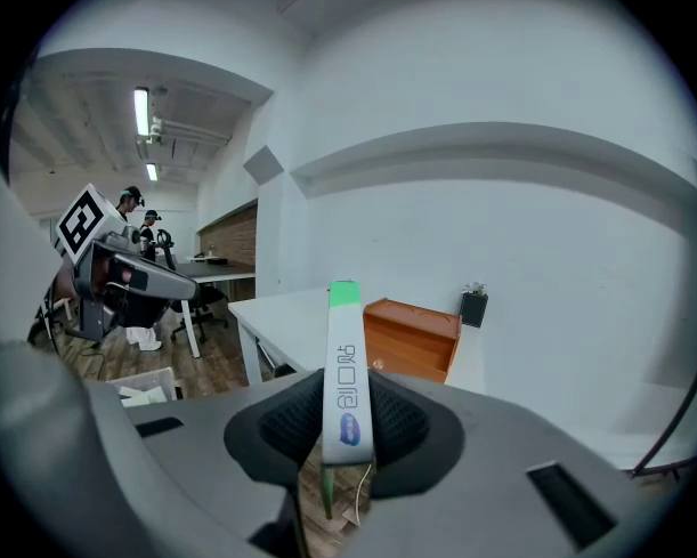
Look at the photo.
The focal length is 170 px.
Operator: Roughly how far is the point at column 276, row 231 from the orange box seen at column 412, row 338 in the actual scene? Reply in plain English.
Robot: Straight-line distance, the point at column 276, row 231 to the orange box seen at column 412, row 338: 127.4 cm.
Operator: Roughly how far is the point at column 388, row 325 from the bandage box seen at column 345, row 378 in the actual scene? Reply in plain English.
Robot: Straight-line distance, the point at column 388, row 325 to the bandage box seen at column 345, row 378: 48.8 cm.
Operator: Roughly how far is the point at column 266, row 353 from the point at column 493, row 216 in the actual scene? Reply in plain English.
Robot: Straight-line distance, the point at column 266, row 353 to the point at column 493, row 216: 211.9 cm.
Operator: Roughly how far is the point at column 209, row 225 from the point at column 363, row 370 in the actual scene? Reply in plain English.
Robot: Straight-line distance, the point at column 209, row 225 to the point at column 363, row 370: 498.6 cm.
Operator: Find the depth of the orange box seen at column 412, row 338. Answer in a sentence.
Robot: The estimated depth of the orange box seen at column 412, row 338 from the camera is 50.1 cm.
